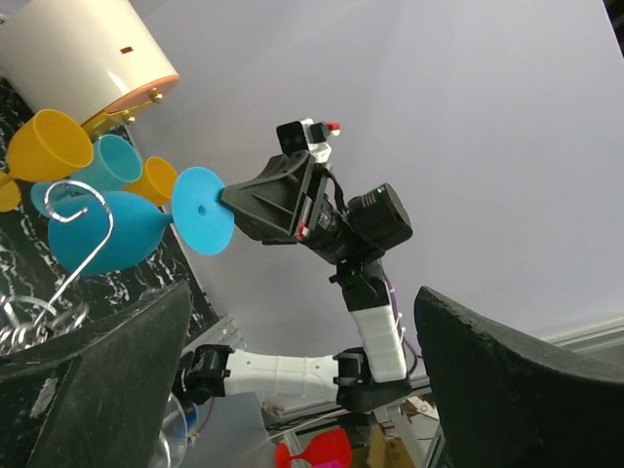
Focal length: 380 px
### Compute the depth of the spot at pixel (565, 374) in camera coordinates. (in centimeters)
Close to 6.1 cm.

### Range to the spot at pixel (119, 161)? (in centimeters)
Roughly 61.9 cm from the viewpoint.

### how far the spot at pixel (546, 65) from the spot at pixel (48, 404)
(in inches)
Estimated: 32.9 in.

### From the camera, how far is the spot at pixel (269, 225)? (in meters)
The camera is 0.367 m from the spot at pixel (269, 225).

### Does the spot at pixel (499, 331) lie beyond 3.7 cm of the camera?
yes

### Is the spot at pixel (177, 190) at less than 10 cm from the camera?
no

